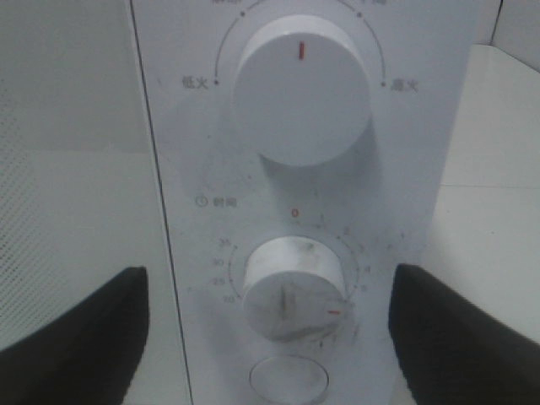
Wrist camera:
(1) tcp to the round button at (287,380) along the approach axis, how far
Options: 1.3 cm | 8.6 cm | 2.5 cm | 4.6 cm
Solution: 4.6 cm
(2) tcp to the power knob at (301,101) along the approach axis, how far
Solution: 0.7 cm
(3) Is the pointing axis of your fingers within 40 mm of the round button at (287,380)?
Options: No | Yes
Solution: No
